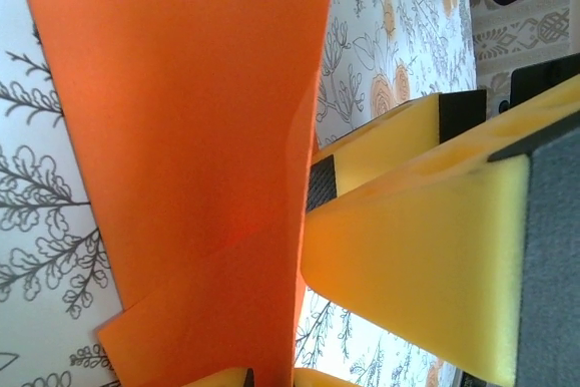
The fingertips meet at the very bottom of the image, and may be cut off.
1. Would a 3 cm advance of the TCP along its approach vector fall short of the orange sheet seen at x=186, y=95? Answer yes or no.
no
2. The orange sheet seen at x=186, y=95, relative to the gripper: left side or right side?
left
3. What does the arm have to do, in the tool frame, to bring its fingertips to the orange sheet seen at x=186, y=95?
1.7 cm left; 6.4 cm up; 1.5 cm forward
